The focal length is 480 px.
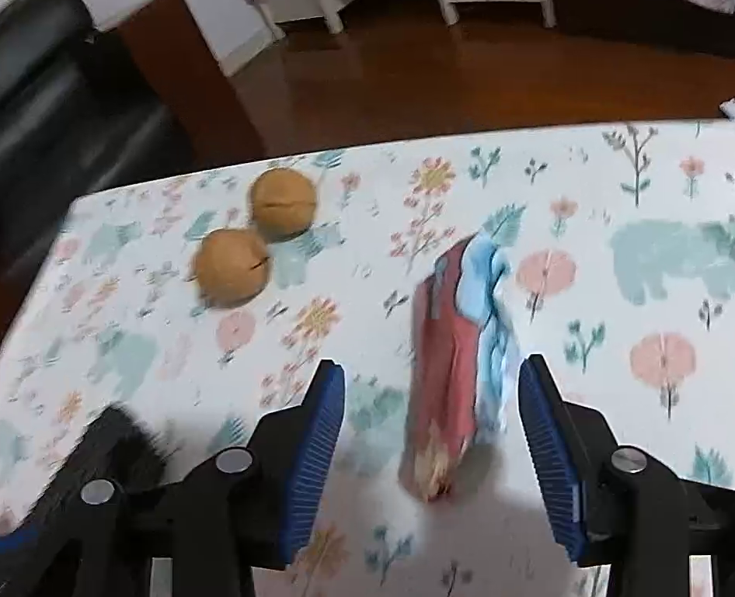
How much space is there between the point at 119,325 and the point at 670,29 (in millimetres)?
1272

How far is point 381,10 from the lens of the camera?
1675 millimetres

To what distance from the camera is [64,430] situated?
0.231m

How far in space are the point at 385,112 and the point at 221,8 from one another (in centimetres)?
106.5

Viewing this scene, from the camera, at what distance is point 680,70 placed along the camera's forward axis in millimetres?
879

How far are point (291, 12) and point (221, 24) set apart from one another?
0.306 m

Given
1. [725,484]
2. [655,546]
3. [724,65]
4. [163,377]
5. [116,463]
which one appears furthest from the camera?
[724,65]

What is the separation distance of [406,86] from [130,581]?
137.5 centimetres

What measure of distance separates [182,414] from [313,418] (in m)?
0.134

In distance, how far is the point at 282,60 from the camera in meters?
1.728

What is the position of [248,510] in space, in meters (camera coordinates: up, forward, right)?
(-0.036, 0.075, -0.021)

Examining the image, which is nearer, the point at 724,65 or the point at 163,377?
the point at 163,377

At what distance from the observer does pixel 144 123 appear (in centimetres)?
93.7

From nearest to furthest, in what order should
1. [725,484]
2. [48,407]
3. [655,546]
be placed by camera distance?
[655,546], [725,484], [48,407]

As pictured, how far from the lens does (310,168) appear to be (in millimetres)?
254

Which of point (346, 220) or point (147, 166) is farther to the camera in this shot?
point (147, 166)

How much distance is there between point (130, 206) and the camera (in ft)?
1.073

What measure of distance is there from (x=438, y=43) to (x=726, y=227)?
1428 mm

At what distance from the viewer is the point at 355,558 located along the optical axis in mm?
145

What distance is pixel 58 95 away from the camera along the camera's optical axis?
1082mm

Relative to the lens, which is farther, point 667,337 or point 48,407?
point 48,407

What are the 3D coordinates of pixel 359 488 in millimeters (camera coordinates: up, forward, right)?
(-67, 159, -4)

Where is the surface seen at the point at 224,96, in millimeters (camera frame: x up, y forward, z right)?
(476, 1054, -361)
